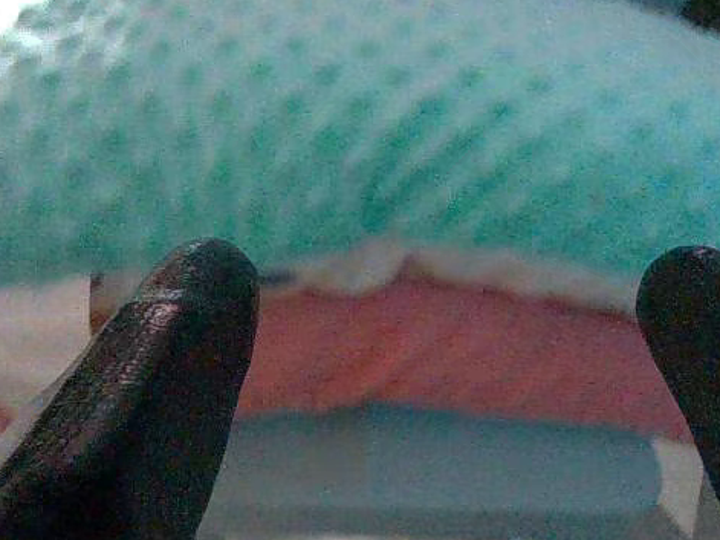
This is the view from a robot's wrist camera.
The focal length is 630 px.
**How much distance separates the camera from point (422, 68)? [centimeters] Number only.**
22.9

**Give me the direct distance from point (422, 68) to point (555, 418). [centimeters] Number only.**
17.6

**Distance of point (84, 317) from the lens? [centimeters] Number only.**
23.5

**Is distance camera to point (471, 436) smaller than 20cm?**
no

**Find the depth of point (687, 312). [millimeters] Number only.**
89

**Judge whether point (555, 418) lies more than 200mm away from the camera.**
yes

